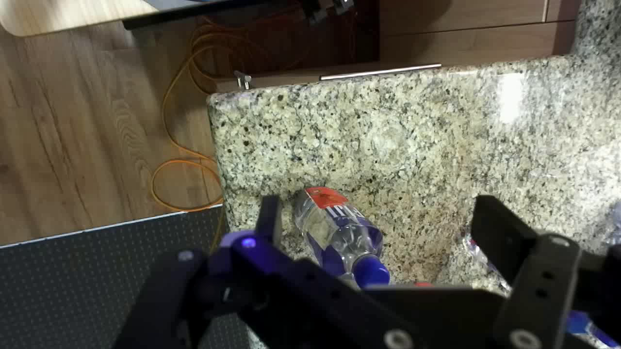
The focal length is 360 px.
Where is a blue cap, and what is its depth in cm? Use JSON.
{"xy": [371, 274], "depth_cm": 32.1}
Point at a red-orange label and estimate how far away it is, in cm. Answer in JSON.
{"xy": [326, 197], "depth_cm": 42.8}
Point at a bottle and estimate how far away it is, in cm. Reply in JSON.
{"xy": [341, 235], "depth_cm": 35.4}
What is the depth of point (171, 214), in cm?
128.5
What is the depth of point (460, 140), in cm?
52.4
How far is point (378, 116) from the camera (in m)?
0.47
